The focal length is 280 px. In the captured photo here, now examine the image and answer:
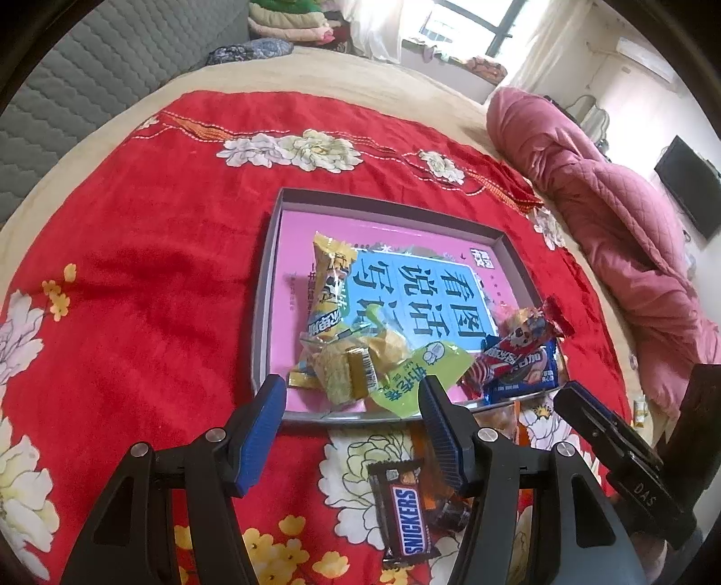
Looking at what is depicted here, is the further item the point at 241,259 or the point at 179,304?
the point at 241,259

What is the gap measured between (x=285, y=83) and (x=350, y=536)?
86.7 cm

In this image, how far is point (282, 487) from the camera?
0.15 m

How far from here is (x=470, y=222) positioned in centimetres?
32.5

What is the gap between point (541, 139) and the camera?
518 mm

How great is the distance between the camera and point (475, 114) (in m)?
0.93

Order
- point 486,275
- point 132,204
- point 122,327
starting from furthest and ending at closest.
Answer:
1. point 486,275
2. point 132,204
3. point 122,327

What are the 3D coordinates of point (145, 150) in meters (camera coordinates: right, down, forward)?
(-0.298, -0.225, 0.264)

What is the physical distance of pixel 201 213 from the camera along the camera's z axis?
9.37 inches

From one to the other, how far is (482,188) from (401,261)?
29.4cm

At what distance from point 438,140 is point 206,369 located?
0.60 metres

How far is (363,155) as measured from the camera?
378 mm

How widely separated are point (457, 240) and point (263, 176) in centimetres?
25.9

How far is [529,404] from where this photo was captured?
0.796 feet

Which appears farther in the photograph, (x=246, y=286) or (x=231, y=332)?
(x=246, y=286)

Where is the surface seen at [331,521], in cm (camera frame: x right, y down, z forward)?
(-1.5, 13.9, 14.2)

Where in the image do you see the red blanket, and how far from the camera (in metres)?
(148, 288), 0.190 metres

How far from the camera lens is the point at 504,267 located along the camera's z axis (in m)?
0.33
